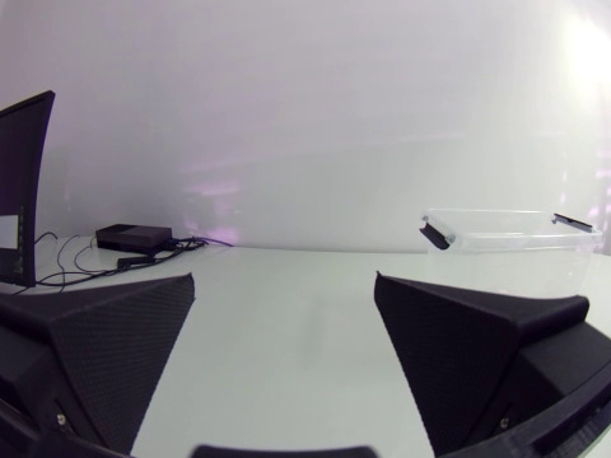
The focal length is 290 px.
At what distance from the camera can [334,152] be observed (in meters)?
0.757

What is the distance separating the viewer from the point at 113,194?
0.873m

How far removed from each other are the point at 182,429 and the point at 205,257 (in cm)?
55.1

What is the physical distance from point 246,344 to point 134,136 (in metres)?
0.803

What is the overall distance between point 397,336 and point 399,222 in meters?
0.725

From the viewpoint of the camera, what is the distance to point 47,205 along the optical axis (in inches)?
37.20

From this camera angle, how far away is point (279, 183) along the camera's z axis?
0.796 meters

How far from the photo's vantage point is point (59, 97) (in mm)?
810

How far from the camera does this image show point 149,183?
84.5cm

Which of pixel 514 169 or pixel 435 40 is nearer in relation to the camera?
pixel 435 40

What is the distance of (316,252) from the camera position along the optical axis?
0.797 meters

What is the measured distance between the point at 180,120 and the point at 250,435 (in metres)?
0.841

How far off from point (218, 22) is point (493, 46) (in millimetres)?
860

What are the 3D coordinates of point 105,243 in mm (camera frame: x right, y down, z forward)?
(-617, 57, 738)

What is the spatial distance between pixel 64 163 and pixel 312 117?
41.13 inches

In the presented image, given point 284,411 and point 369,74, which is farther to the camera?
point 369,74

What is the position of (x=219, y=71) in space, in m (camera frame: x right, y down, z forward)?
(-0.249, -0.462, 0.733)

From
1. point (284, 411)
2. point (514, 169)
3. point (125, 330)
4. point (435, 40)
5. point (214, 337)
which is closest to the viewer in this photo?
point (125, 330)

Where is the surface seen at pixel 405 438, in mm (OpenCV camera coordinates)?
(103, 209, 219)

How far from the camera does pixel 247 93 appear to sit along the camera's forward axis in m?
0.742

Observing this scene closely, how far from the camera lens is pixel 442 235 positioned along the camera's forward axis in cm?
33.0

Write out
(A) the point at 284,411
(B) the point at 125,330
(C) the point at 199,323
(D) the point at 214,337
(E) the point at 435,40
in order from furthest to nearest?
1. (E) the point at 435,40
2. (C) the point at 199,323
3. (D) the point at 214,337
4. (A) the point at 284,411
5. (B) the point at 125,330
